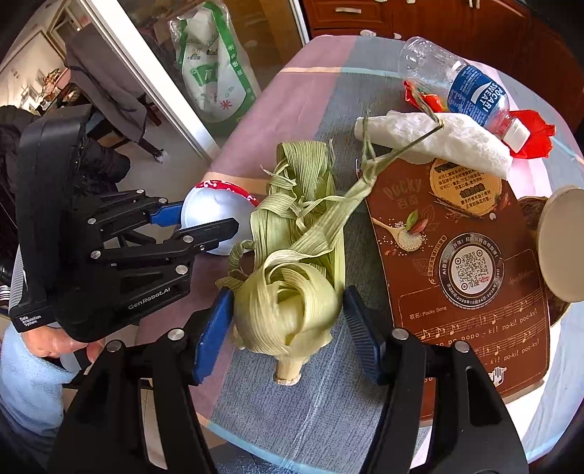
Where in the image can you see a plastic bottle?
[463,88]

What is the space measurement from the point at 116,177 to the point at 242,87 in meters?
0.565

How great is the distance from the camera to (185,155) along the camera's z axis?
105.3 cm

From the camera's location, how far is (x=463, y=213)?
10.3 centimetres

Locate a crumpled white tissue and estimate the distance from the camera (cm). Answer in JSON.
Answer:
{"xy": [438, 142], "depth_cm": 11.4}

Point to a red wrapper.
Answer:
[533, 135]

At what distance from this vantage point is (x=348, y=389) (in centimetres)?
11.6

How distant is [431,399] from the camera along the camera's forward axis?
0.079 meters

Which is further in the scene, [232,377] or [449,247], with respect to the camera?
[232,377]

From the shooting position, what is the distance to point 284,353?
0.097 meters

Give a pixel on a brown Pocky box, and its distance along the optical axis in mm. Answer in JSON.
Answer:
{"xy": [456, 263], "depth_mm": 98}

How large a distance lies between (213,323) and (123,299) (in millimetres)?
47

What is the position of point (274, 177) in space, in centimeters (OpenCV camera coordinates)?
(-0.9, -3.8, 14.2)

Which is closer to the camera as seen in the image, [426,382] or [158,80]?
[426,382]

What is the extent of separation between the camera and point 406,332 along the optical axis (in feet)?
0.238

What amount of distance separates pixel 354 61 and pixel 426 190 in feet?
0.843

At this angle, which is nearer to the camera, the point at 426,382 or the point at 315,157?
the point at 426,382

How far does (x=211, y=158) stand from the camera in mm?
449

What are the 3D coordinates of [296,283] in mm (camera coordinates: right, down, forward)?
(3, 21, 98)

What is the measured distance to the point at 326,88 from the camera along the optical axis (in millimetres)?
226

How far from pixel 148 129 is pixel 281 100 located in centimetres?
162.1
